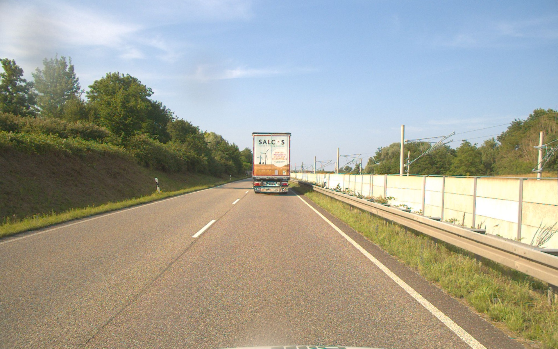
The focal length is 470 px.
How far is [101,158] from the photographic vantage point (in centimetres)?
3277

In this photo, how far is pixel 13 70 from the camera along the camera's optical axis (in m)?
53.4

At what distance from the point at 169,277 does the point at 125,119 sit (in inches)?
1449

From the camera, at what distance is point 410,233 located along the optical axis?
11.1 metres

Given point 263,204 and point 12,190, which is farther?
point 263,204

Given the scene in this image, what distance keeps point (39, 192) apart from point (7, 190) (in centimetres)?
215

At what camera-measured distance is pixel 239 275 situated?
699cm

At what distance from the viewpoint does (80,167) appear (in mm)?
26691

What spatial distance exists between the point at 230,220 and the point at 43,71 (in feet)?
216

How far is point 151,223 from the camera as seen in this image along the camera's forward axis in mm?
13495

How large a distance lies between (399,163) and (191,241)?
35382 millimetres

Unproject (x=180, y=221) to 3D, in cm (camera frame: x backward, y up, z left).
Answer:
(-1424, -144, 311)

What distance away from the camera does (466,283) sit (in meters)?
6.25

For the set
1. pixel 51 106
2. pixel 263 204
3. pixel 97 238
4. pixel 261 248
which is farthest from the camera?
pixel 51 106

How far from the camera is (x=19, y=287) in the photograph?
19.8 feet

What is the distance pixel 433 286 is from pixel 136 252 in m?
5.33

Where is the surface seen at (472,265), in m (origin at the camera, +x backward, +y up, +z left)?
(-7.36, -1.40, -2.96)

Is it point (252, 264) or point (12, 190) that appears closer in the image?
point (252, 264)

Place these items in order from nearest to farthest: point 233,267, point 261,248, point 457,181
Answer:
1. point 233,267
2. point 261,248
3. point 457,181

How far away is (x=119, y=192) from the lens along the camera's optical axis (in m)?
28.3

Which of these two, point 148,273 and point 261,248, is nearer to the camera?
point 148,273

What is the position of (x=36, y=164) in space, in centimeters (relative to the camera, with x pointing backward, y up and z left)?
(-2240, 34, 1181)

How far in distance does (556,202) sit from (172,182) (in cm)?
3326
